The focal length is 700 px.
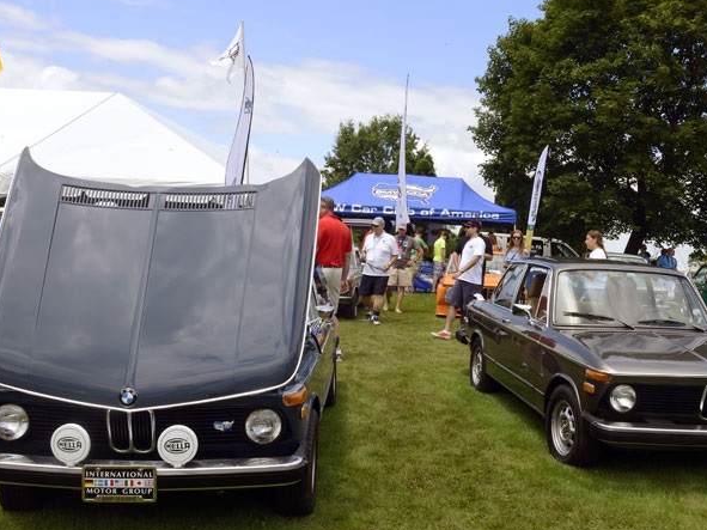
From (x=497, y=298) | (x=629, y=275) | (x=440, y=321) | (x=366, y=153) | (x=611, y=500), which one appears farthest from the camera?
(x=366, y=153)

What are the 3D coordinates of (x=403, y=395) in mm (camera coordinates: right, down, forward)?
(569, 1428, 7641)

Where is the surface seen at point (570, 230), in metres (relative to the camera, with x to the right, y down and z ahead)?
(8.91, -1.43, 27.61)

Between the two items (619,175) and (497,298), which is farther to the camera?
(619,175)

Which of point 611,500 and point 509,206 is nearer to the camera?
point 611,500

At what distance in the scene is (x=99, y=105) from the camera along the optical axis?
20474mm

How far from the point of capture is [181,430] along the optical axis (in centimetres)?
399

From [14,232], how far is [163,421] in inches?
64.0

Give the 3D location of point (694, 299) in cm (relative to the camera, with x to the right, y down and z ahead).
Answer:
(331, 34, 636)

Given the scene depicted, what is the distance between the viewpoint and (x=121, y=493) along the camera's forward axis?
3939 millimetres

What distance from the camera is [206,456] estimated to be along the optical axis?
4105 millimetres

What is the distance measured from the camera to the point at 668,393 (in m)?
4.84

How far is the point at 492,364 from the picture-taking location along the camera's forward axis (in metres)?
7.50

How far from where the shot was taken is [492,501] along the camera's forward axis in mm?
4753

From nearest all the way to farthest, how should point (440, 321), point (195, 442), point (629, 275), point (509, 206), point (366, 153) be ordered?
point (195, 442)
point (629, 275)
point (440, 321)
point (509, 206)
point (366, 153)

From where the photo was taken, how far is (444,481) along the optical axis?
5146mm

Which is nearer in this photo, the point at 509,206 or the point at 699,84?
the point at 699,84

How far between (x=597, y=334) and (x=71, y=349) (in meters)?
4.01

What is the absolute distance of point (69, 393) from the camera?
13.3 feet

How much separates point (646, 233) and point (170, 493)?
2508 cm

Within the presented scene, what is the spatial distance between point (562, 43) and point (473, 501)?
23.1m

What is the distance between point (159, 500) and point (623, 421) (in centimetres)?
326

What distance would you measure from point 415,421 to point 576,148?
20808mm
